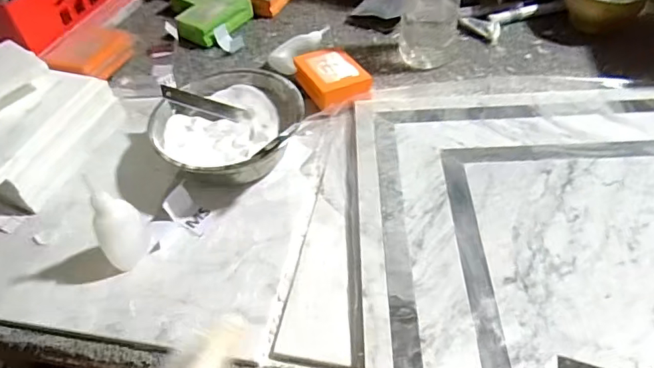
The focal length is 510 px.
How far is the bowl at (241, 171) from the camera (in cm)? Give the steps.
Edges: (149, 117), (304, 116)
True span ~ 15.6 cm
Span in pixels = sqrt((304 - 149)**2 + (117 - 116)**2) = 155 px
Distance = focal length * true span / span in pixels = 510 * 15.6 / 155 = 51.3 cm
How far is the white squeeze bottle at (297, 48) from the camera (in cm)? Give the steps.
Edges: (328, 25), (283, 74)
True span ~ 8.5 cm
Span in pixels = sqrt((328 - 283)**2 + (74 - 25)**2) = 67 px
Distance = focal length * true span / span in pixels = 510 * 8.5 / 67 = 64.7 cm
